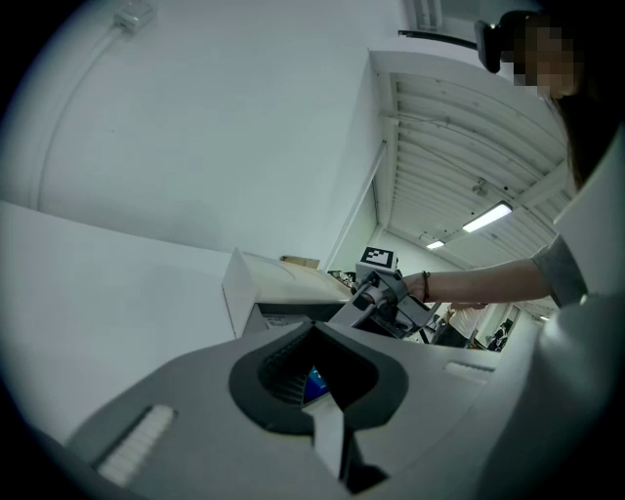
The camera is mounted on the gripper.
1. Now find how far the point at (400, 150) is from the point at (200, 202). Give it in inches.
98.5 in
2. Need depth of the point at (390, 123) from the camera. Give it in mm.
Around 1217 mm.
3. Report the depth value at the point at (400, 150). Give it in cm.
Approximately 174.2 cm.
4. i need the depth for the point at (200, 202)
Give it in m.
It's roughly 0.406 m from the lens.
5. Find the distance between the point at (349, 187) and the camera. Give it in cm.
132.0 cm.
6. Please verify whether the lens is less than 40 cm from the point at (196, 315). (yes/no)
yes
